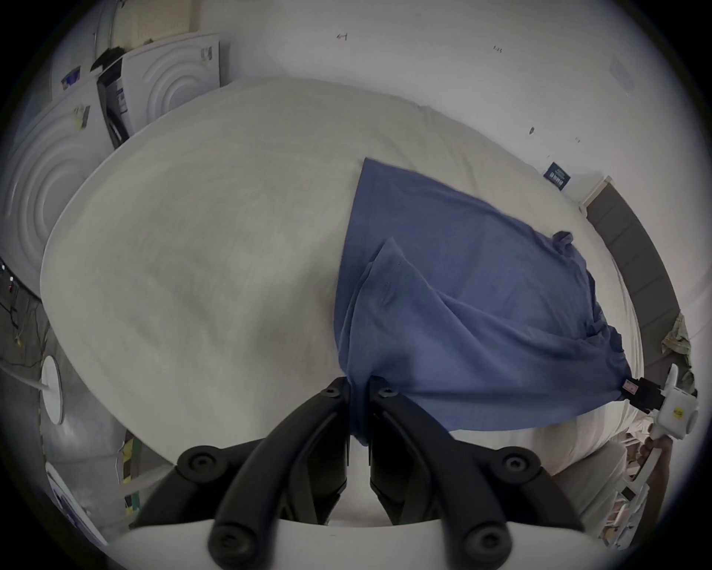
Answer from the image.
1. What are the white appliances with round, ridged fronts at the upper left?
Washing machines or dryers
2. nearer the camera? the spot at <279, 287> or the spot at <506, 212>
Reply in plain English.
The spot at <279, 287> is the nearer one.
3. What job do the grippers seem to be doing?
Folding a piece of clothing
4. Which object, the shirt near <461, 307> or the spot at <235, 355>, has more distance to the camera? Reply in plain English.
The shirt near <461, 307> is deeper.
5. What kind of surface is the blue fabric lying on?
A bed with a pale sheet
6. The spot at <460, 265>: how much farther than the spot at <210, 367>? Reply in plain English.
Estimated 97 millimeters.
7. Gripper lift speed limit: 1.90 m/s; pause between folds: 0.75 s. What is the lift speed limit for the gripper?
The gripper's lift speed limit is 1.90 m/s.
